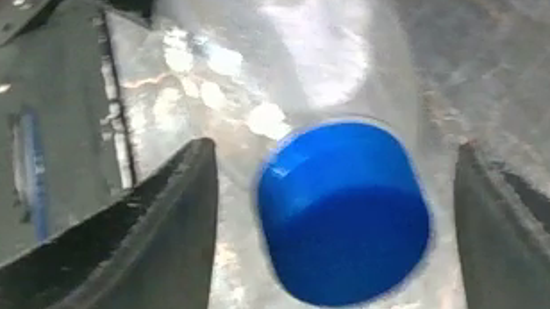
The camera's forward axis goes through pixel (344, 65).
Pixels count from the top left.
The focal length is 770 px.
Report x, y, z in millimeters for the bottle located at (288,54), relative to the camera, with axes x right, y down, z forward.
(-11, -2, 156)
